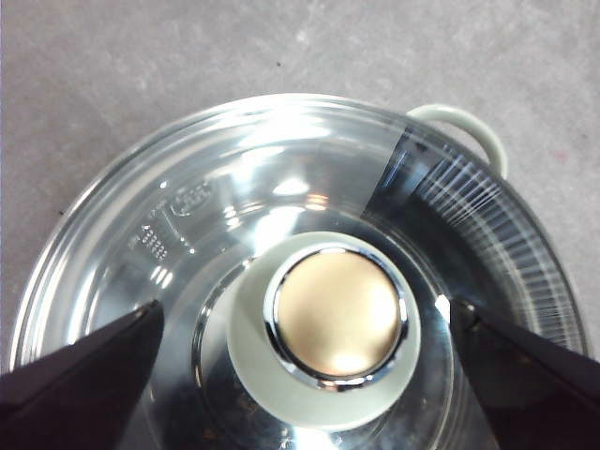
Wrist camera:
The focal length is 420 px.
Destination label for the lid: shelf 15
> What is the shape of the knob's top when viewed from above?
The top of the knob is round.
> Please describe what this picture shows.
The picture shows a cooking pot with a transparent lid and a pale knob resting on a grey surface, with two dark, blurred gripper fingers at the lower edges.
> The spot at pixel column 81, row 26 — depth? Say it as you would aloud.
forty centimetres
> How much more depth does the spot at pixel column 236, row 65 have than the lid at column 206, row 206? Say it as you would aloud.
sixteen centimetres
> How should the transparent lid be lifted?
The lid should be grasped securely by its central knob and raised gently, straight upward.
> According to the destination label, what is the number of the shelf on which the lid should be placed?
The lid should be placed on shelf 15.
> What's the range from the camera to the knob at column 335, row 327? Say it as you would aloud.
thirteen centimetres
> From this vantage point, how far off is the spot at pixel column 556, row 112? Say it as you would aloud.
forty-one centimetres
